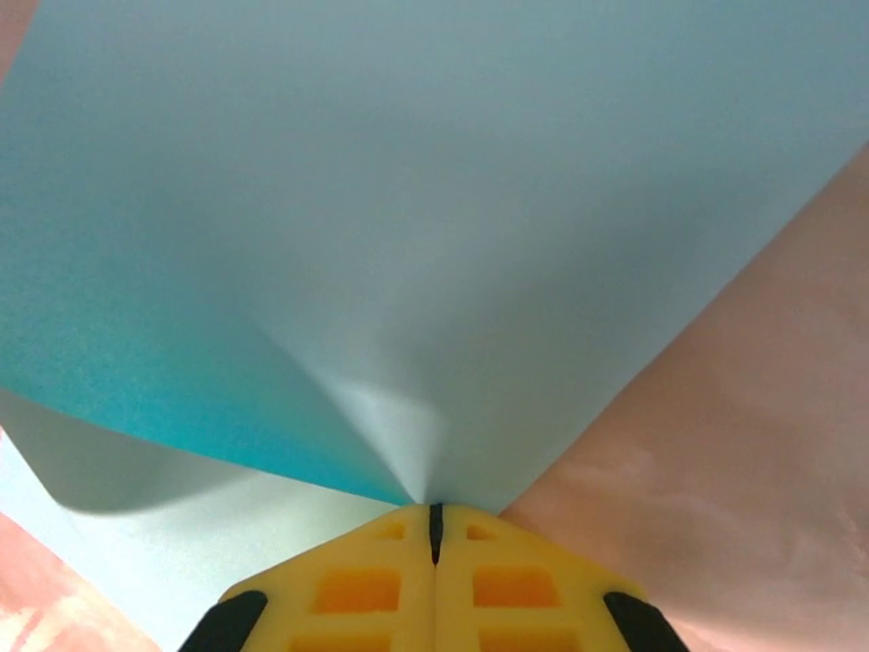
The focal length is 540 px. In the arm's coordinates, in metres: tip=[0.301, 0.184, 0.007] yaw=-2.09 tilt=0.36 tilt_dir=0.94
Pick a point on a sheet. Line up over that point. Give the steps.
Sheet: pixel (435, 204)
Going straight down, the gripper lands at: (440, 529)
Offset right in the picture ≈ -0.001 m
Offset up in the picture ≈ 0.056 m
Picture right, in the arm's axes = (cos(yaw), sin(yaw)) = (cos(-2.09), sin(-2.09)) = (-0.496, -0.868)
Picture up, in the arm's axes = (-sin(yaw), cos(yaw)) = (0.868, -0.496)
Move = offset right × picture right + offset up × picture up = -0.001 × (-0.496, -0.868) + 0.056 × (0.868, -0.496) = (0.049, -0.027) m
Goal = tip + move = (0.301, 0.184) + (0.049, -0.027) = (0.350, 0.157) m
Length of the move = √(0.049² + (-0.027)²) = 0.056 m
Lined up to begin with (within 0.02 m)? 0.056 ≥ 0.02, so no
